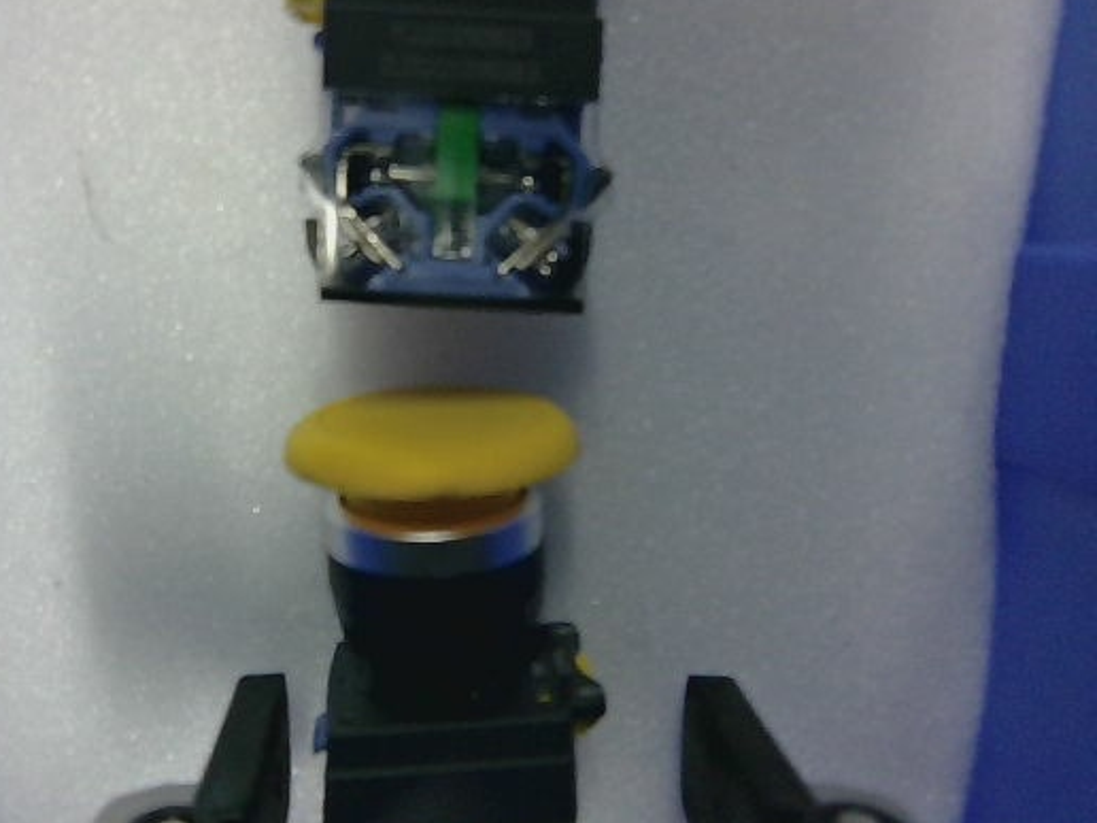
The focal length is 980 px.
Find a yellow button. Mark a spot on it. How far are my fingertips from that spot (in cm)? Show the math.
Where the fingertips would meet: pixel (498, 720), depth ≈ 16.0 cm
Yellow button: pixel (428, 443), depth ≈ 13.6 cm
Forward = object depth - fingertip depth = 13.6 - 16.0 = -2.4 cm
Right of the fingertips ≈ -1.2 cm
Down from the fingertips ≈ -4.7 cm
Distance = sqrt(forward^2 + right^2 + down^2) = sqrt((-2.4)^2 + (-1.2)^2 + (-4.7)^2) = 5.4 cm
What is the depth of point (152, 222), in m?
0.17
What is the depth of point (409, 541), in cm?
13.5
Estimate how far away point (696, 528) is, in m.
0.18
